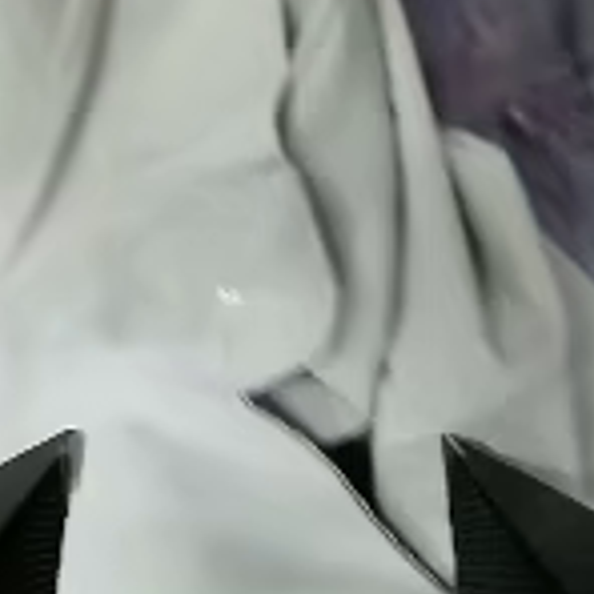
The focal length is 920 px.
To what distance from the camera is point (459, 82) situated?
166 mm

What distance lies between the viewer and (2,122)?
0.700 feet

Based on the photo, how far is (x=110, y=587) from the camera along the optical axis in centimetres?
25.1

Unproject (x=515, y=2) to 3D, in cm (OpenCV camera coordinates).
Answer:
(3.6, -4.9, 15.8)

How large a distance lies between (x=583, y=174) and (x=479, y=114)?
0.068 feet

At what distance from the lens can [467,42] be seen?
16.4 cm

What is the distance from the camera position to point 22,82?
20.6 cm

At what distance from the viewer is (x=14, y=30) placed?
201 mm

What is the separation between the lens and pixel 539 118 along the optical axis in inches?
6.40

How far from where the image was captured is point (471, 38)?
0.163 m

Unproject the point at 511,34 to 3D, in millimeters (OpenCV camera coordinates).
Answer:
(36, -44, 160)

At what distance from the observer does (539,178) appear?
166 millimetres

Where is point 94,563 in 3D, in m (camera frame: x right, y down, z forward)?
(-0.057, 0.075, 0.250)
